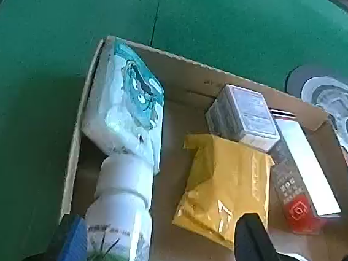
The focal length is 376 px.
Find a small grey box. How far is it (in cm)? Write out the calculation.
Location: (241, 114)
Endpoints: (211, 105), (277, 127)
Apparent span = √((277 - 211)² + (127 - 105)²) = 70 px
Actual span ≈ 4.9 cm
Distance from the camera = focal length · actual span / apparent span = 376 · 4.9 / 70 = 26.3 cm
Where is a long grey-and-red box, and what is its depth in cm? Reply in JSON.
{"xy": [303, 175], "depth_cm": 24.2}
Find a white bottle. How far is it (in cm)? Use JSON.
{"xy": [115, 236], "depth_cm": 15.9}
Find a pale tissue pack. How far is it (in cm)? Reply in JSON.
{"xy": [128, 100], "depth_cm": 20.8}
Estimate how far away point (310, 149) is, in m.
0.265
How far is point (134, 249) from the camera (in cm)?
16.0
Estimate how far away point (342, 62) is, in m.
0.461
